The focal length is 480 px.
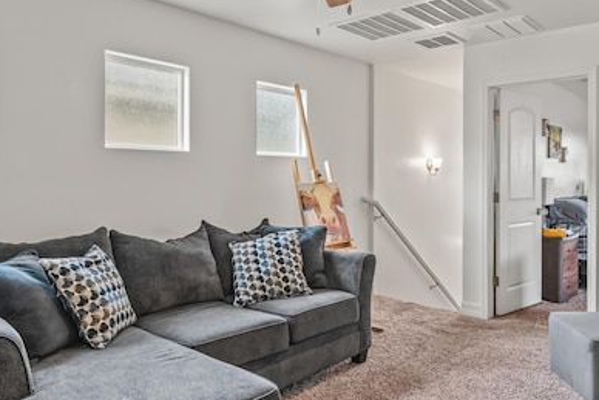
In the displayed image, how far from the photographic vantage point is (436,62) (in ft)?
16.1

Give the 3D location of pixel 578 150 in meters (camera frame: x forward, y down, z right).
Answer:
(6.78, -0.69, 3.95)

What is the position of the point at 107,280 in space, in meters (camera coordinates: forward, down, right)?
(2.33, 0.39, -0.92)

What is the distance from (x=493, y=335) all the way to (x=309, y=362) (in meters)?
1.78

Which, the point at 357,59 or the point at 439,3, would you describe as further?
the point at 357,59

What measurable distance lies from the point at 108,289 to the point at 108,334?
22 centimetres

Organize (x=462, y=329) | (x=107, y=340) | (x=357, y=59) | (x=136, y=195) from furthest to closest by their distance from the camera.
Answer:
1. (x=357, y=59)
2. (x=462, y=329)
3. (x=136, y=195)
4. (x=107, y=340)

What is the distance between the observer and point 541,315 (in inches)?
170

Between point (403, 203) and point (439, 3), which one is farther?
point (403, 203)

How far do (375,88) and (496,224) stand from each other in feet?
6.08

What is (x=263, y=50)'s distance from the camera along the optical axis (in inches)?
158

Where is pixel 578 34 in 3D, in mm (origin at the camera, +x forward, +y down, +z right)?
(3760, -1278, 2166)

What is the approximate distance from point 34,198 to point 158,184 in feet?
2.56

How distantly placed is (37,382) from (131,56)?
2.16m

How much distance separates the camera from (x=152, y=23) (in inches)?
130

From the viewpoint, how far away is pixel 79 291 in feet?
7.10

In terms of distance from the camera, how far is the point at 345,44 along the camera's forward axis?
431cm

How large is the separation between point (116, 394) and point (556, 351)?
2508 mm

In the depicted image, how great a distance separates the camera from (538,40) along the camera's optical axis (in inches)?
156

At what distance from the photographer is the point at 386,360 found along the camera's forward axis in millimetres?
3184

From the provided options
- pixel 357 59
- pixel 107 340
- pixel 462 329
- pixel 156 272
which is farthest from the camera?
pixel 357 59

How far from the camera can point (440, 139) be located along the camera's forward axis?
209 inches

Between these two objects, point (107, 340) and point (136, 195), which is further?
point (136, 195)
